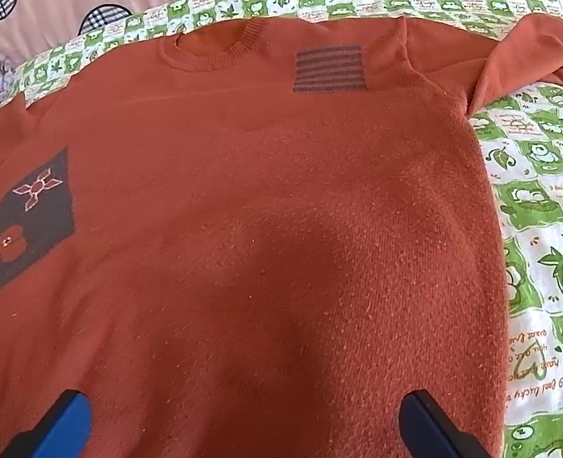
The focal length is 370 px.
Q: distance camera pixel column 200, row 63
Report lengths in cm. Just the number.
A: 39.6
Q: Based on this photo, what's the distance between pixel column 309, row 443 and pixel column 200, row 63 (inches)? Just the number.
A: 15.9
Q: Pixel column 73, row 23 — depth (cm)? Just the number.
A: 52.3
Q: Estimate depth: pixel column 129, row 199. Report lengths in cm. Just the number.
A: 25.2
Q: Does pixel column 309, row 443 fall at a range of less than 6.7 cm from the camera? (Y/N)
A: N.
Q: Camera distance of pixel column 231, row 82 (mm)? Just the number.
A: 357
